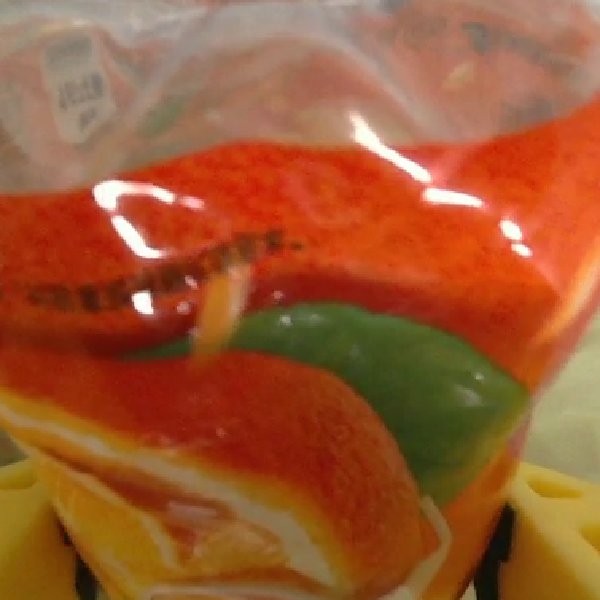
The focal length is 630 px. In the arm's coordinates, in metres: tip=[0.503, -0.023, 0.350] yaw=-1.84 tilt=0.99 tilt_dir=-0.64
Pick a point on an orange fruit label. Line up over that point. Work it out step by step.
Orange fruit label: pixel (261, 347)
Going straight down, the gripper lands at: (287, 485)
Error right in the picture: about -0.025 m
Error up in the picture: about 0.008 m
Picture right, in the arm's axes = (cos(yaw), sin(yaw)) = (cos(-1.84), sin(-1.84)) = (-0.266, -0.964)
Picture up, in the arm's axes = (-sin(yaw), cos(yaw)) = (0.964, -0.266)
Move = error right * picture right + error up * picture up = -0.025 * (-0.266, -0.964) + 0.008 * (0.964, -0.266) = (0.014, 0.022) m
New position = tip + move = (0.503, -0.023) + (0.014, 0.022) = (0.517, -0.001) m
Length of the move = sqrt(0.014^2 + 0.022^2) = 0.026 m
Lined up before the move (within 0.02 m)? 0.026 >= 0.02, so no
